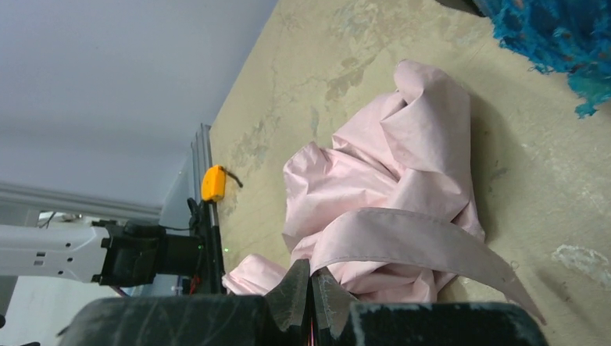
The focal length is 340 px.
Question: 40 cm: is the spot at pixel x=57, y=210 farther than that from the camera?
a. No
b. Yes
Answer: b. Yes

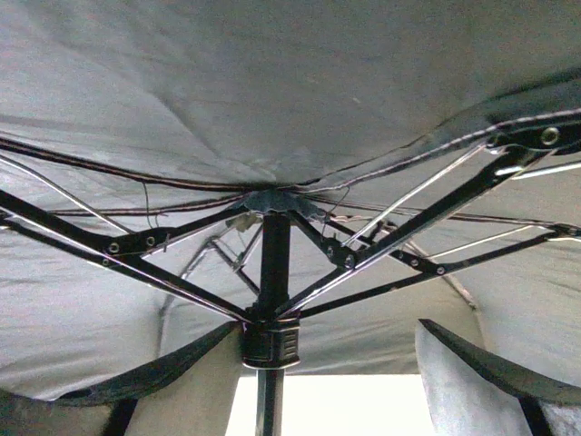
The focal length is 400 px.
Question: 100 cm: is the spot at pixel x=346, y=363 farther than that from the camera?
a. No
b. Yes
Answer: a. No

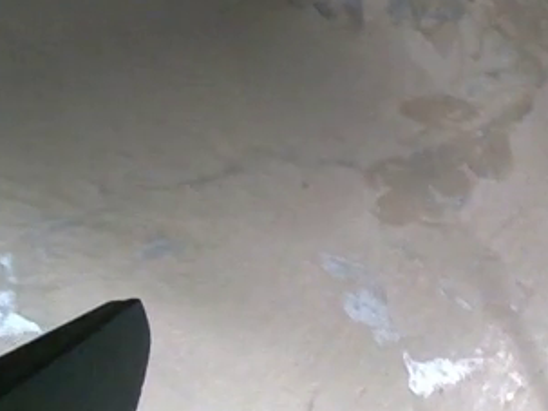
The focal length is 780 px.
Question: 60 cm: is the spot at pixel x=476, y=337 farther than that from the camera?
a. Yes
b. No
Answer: b. No

